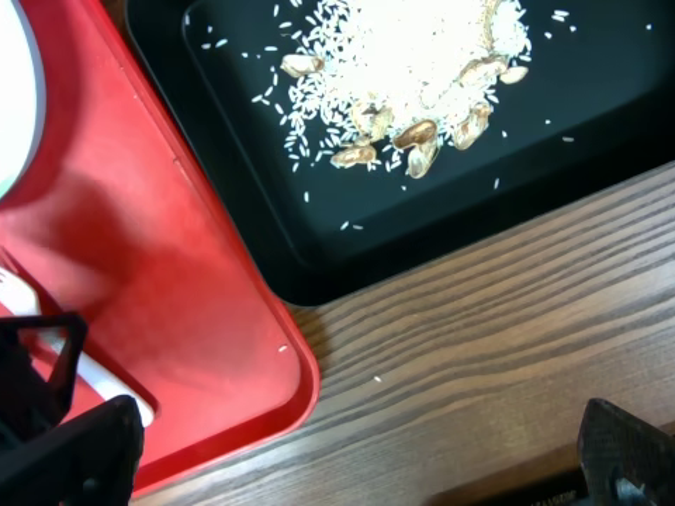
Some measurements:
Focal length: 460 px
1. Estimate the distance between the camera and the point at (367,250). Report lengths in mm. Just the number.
280
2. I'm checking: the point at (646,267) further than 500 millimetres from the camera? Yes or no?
no
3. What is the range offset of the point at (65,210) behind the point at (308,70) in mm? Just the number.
44
